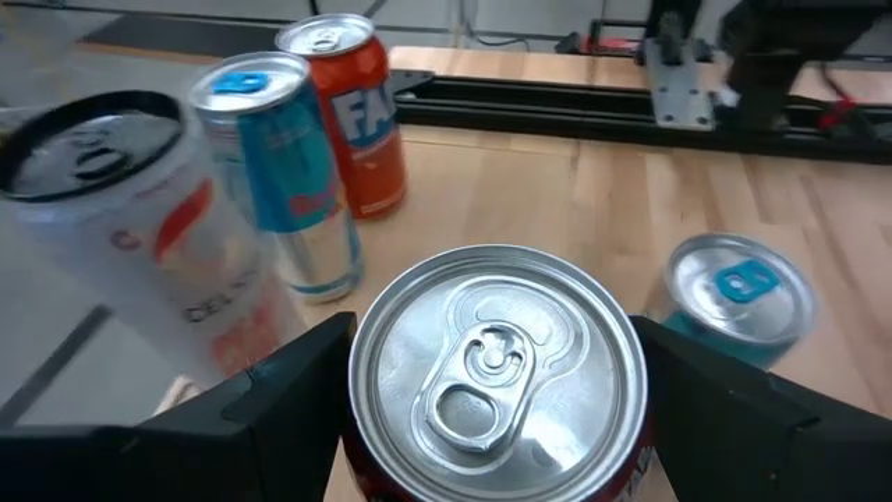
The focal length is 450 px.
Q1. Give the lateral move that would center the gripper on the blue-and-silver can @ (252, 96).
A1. 9.3 centimeters to the left

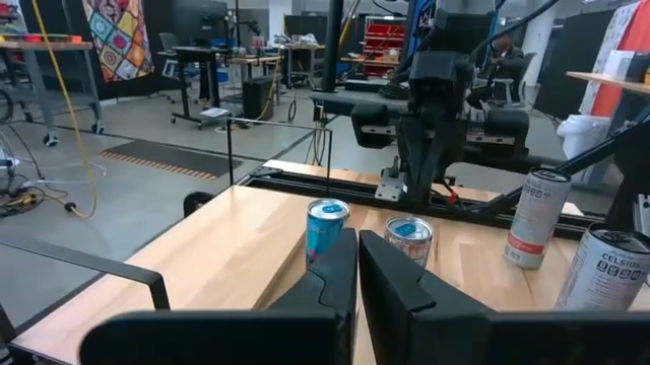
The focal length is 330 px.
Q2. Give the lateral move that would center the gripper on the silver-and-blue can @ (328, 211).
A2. 1.0 centimeters to the left

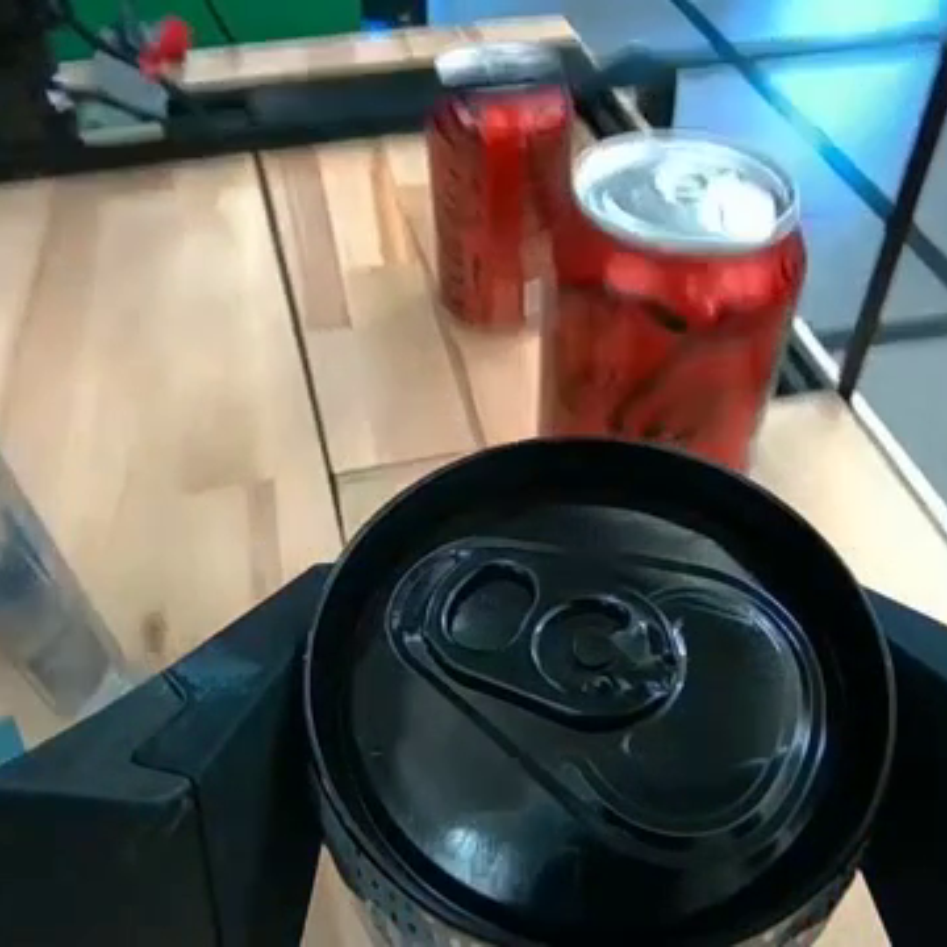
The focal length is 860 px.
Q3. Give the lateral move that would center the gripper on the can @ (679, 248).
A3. 2.7 centimeters to the right

